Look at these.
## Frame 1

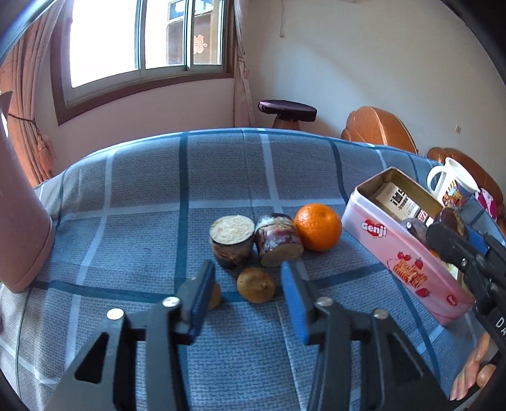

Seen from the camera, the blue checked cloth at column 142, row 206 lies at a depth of 199 millimetres.
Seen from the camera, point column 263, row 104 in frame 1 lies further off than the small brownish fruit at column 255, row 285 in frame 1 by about 1526 millimetres.
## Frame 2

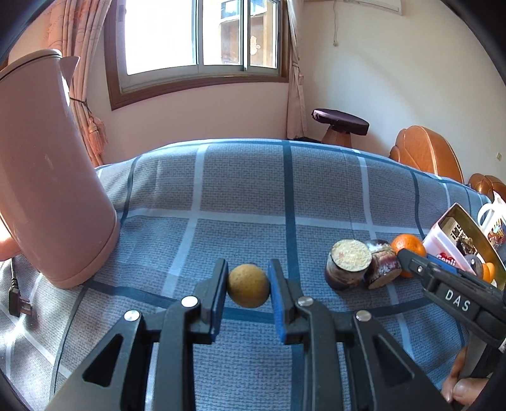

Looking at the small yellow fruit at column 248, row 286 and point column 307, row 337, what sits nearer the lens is point column 307, row 337.
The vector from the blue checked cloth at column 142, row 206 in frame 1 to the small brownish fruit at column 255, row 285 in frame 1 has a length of 156 millimetres.
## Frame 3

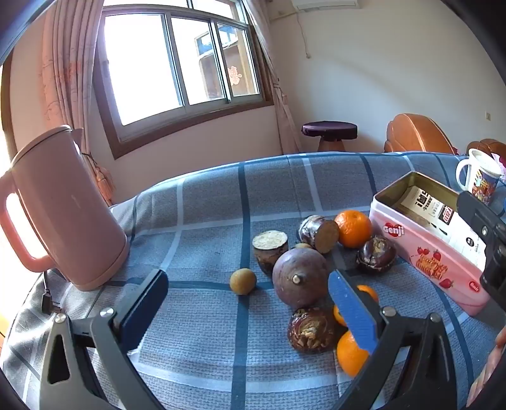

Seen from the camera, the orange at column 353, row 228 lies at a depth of 185 millimetres.
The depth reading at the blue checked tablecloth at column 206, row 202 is 291 millimetres.
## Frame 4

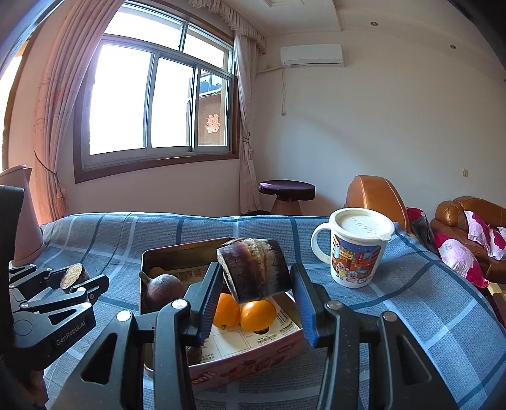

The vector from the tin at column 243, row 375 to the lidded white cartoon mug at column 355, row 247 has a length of 195 millimetres.
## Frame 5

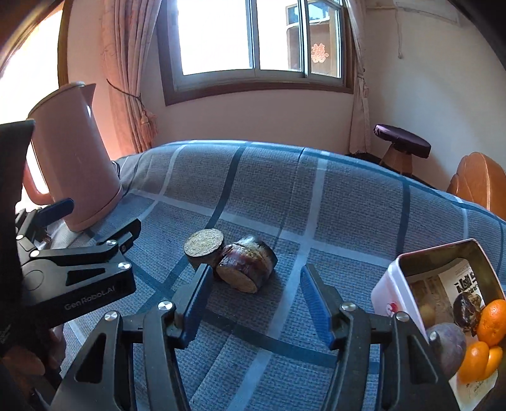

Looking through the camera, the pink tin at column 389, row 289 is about 112 millimetres away.
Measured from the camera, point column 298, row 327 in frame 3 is 122 millimetres away.
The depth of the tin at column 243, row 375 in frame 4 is 129 millimetres.
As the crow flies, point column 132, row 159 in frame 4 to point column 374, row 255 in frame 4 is 1500 millimetres.
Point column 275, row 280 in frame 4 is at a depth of 104 millimetres.
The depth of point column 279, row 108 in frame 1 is 1610 millimetres.
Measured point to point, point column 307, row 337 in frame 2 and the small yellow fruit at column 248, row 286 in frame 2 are 45 millimetres apart.
